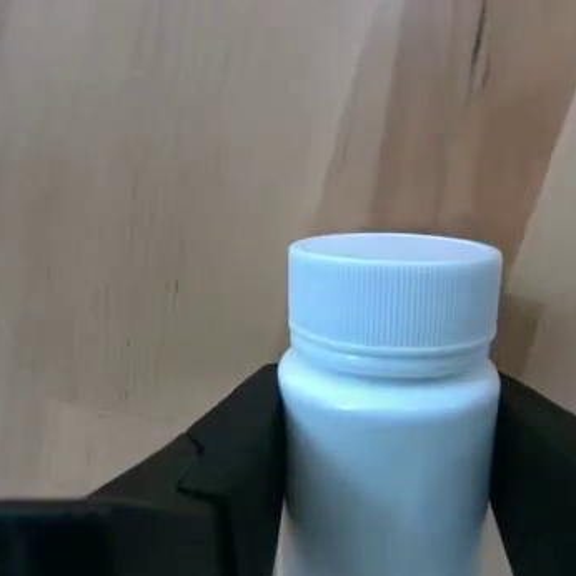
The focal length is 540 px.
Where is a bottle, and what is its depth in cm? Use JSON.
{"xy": [388, 373], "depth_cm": 8.0}
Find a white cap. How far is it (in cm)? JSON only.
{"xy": [395, 292], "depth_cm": 7.7}
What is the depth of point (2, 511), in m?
0.04
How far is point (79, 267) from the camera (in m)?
0.12
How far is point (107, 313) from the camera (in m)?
0.12
